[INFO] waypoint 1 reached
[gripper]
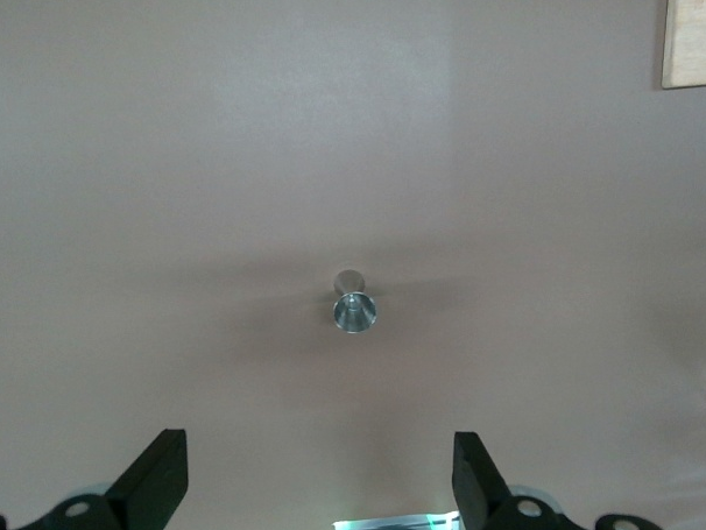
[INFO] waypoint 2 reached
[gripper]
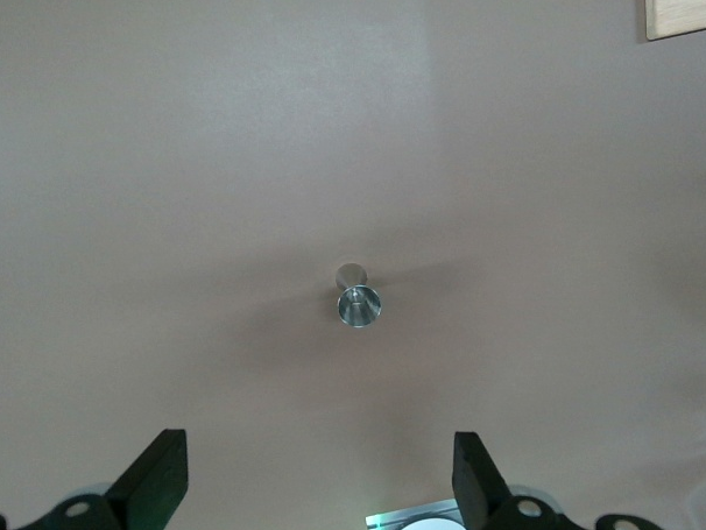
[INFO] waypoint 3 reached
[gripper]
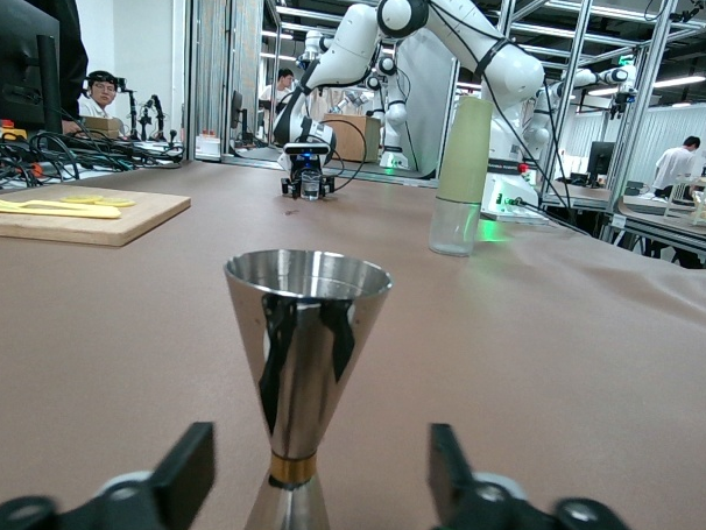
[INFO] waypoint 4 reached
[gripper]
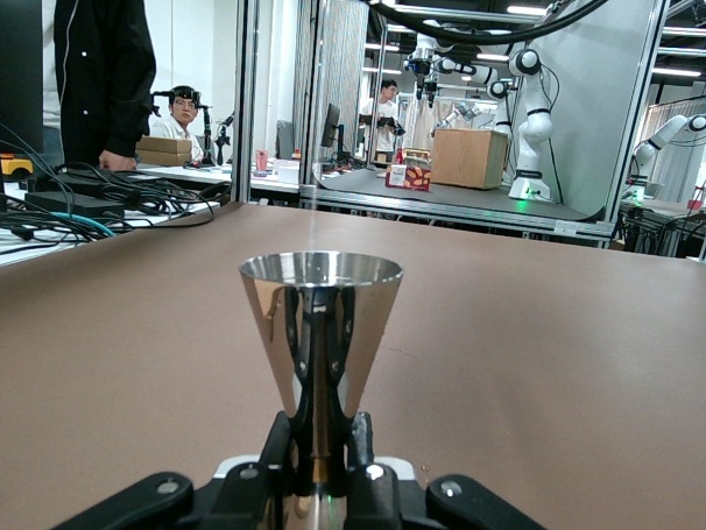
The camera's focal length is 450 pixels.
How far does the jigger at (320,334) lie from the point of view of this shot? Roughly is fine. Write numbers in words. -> Four inches
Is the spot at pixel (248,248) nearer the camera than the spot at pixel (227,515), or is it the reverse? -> The spot at pixel (227,515)
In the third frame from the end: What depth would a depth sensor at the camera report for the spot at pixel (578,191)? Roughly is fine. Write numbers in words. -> Twenty-three inches
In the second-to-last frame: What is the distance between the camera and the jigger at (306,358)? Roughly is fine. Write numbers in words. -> Five inches
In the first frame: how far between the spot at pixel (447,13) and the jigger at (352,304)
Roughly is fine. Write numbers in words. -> Fourteen inches
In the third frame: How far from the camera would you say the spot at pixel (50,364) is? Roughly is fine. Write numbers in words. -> Eleven inches
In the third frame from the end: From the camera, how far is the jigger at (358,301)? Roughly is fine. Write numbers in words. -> Twenty inches
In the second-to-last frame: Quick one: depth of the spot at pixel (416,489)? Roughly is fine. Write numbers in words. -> Eight inches
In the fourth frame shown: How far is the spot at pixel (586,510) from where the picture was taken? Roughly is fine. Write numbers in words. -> Ten inches
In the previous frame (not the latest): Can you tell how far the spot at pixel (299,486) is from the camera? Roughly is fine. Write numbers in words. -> Six inches
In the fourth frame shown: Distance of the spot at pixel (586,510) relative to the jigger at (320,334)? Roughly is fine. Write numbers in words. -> Nine inches
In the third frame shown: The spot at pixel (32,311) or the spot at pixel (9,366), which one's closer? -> The spot at pixel (9,366)
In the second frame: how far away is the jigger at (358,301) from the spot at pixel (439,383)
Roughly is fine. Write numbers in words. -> Nine inches
